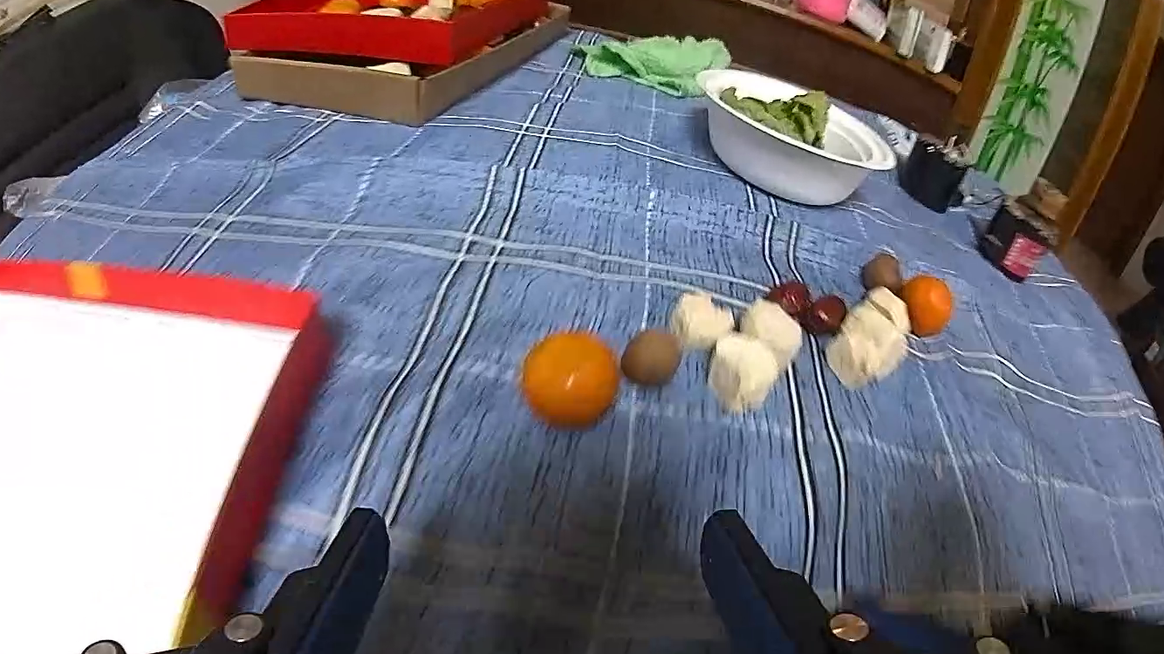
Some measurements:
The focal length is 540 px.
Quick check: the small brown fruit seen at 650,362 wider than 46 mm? nope
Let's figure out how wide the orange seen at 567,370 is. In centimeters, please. 3.2
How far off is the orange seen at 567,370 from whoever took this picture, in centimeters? 17.3
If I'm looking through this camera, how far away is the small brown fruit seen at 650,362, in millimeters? 191
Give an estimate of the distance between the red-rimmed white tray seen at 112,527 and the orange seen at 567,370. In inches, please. 6.5
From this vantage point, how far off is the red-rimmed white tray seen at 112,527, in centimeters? 13.4
